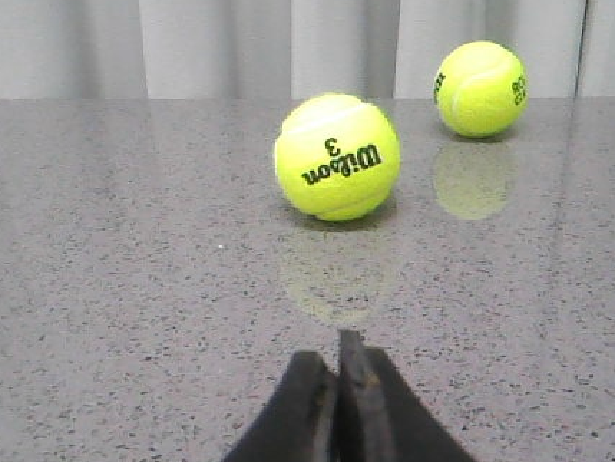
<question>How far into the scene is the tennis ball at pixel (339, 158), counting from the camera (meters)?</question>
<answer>Roughly 0.354 m</answer>
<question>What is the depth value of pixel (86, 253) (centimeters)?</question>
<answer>Roughly 37.1 cm</answer>
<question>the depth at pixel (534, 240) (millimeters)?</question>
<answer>Roughly 357 mm</answer>
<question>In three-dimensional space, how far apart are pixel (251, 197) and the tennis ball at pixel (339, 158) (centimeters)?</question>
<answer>Roughly 9.6 cm</answer>
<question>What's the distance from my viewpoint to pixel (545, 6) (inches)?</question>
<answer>Roughly 23.9 in</answer>
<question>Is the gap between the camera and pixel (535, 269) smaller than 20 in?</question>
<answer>Yes</answer>
